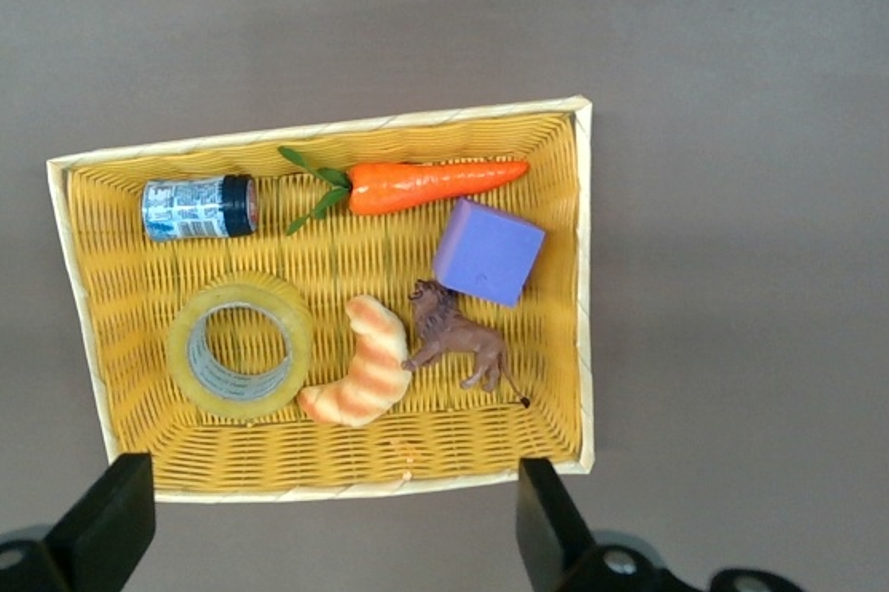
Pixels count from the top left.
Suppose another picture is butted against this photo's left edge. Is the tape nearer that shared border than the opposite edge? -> Yes
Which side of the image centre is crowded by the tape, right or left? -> Left
